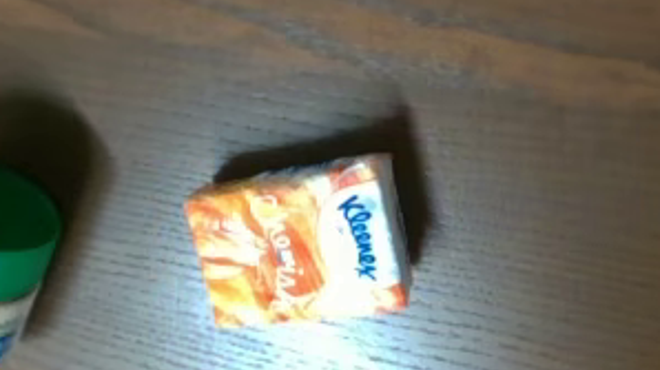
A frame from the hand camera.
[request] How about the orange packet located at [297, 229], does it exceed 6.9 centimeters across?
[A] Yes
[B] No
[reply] B
